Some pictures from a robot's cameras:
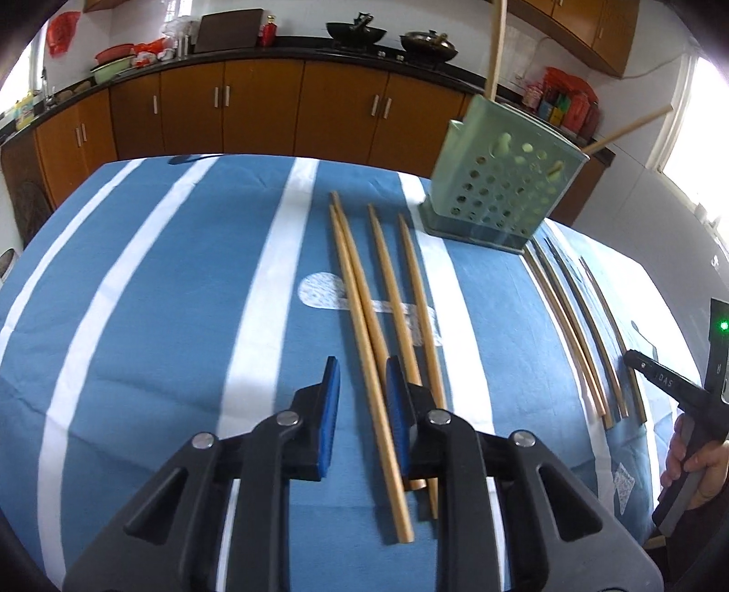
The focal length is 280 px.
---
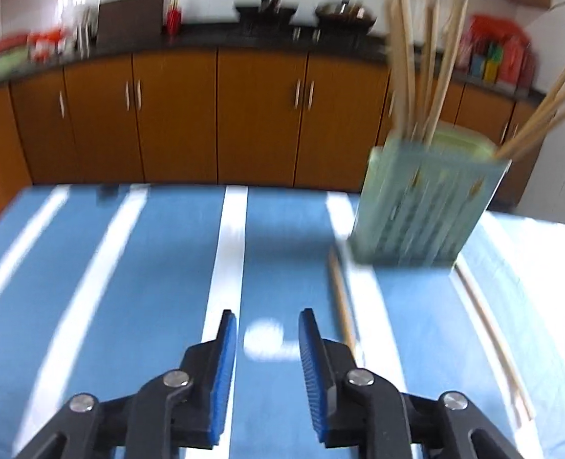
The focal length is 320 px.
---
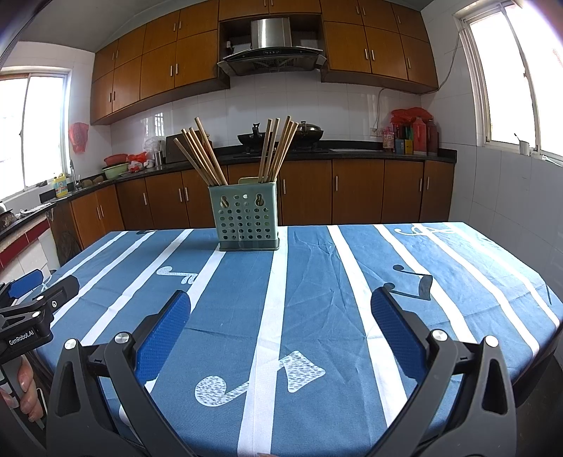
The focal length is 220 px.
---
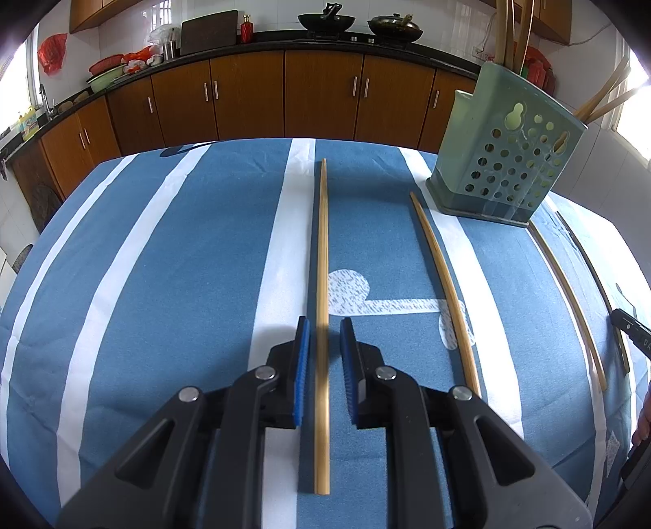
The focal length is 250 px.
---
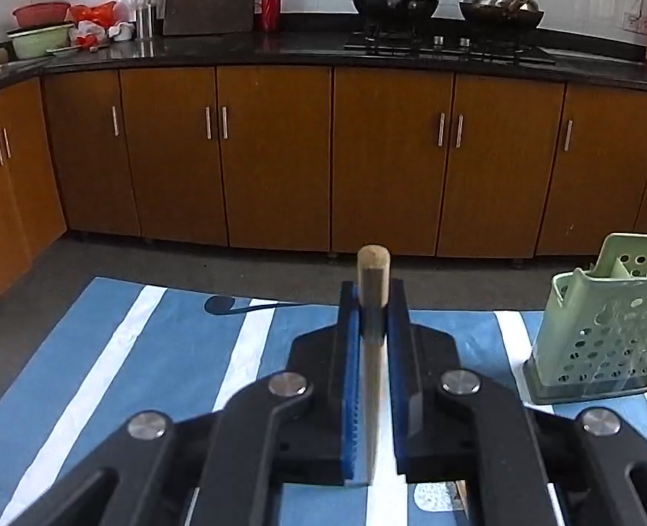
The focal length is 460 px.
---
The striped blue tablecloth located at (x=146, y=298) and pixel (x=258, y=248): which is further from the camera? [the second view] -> pixel (x=258, y=248)
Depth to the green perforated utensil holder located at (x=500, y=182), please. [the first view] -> I'd say 21.9 cm.
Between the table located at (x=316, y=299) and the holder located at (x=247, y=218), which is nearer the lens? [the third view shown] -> Going with the table.
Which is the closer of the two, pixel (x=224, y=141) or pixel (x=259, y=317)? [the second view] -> Pixel (x=259, y=317) is the nearer one.
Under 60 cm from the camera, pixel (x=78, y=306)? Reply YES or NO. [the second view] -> YES
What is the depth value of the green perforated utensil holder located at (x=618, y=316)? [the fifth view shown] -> It's about 29.9 cm away.
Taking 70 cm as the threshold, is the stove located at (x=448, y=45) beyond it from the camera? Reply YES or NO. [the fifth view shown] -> YES
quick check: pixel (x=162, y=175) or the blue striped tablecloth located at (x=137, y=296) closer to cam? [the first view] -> The blue striped tablecloth located at (x=137, y=296) sits closer.
